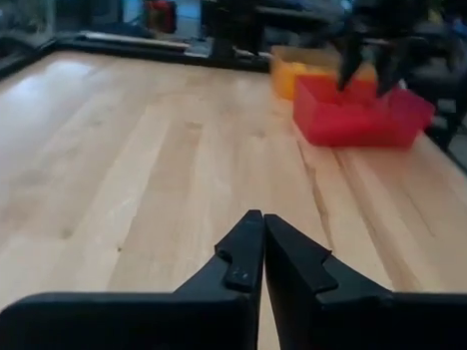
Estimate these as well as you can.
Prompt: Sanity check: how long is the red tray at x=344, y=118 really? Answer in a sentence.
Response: The true length of the red tray at x=344, y=118, not its pixel size, is 19.5 centimeters.

